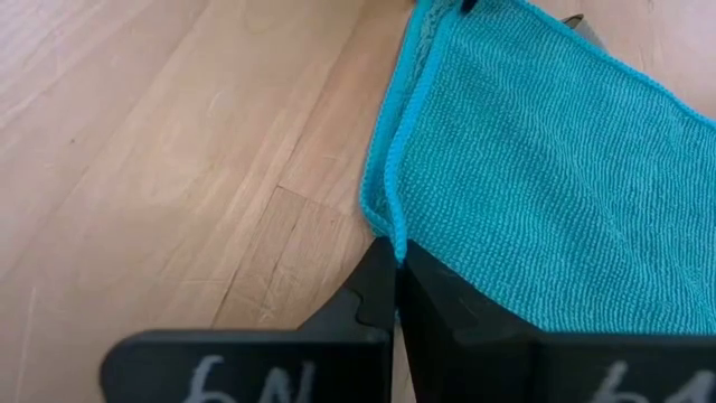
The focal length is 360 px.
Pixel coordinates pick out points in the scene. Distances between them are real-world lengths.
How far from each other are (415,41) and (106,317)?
135 mm

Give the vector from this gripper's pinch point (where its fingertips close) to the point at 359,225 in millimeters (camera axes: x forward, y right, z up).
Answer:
(4, -10, 12)

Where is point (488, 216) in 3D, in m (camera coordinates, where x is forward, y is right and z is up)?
(0.120, 0.043, -0.004)

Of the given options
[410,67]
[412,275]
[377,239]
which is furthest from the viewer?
[410,67]

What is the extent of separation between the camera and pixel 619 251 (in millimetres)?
126

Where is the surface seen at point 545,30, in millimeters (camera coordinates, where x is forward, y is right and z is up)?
(157, 81, 75)

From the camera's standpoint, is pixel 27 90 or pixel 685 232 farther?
pixel 685 232

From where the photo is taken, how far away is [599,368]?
3.5cm

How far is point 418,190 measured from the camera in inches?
4.63

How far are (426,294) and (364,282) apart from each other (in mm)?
14

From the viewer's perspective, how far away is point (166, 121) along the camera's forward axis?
0.349 ft

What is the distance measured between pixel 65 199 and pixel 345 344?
9.6 centimetres

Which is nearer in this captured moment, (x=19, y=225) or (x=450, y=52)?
(x=19, y=225)

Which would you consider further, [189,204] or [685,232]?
[685,232]

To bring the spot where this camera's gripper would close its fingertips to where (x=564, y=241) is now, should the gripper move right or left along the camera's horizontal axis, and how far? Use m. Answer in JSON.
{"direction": "right", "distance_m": 0.060}

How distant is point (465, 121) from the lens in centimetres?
13.3

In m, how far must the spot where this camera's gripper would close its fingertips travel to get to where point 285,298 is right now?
0.033

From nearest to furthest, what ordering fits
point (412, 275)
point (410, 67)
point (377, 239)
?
1. point (412, 275)
2. point (377, 239)
3. point (410, 67)

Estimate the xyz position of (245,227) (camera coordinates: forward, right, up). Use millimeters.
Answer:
(104, -32, -7)

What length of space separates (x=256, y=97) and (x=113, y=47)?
4.4 cm

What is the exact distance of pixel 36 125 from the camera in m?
0.096

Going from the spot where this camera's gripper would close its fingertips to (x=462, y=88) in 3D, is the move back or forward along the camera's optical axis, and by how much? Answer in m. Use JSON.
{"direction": "forward", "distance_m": 0.028}

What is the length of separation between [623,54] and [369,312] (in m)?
0.189

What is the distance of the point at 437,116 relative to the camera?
0.429ft

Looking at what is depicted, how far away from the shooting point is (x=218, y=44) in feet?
0.391

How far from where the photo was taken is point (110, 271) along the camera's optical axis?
0.300 feet

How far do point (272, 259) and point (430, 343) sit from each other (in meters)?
0.054
